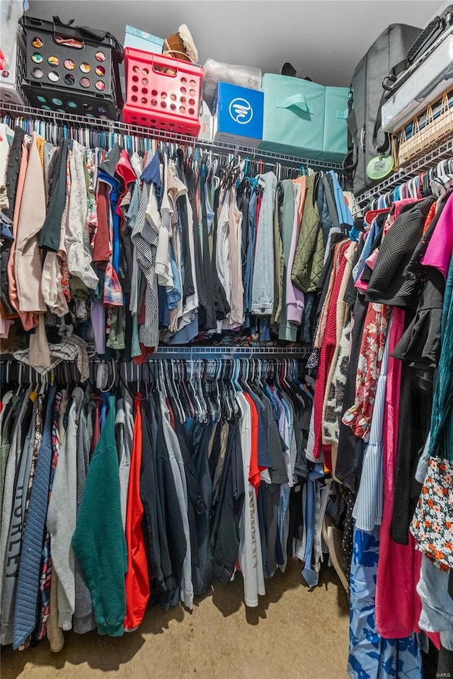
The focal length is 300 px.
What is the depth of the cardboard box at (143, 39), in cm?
139.5
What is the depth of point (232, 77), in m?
1.57
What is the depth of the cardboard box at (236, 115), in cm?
152.0
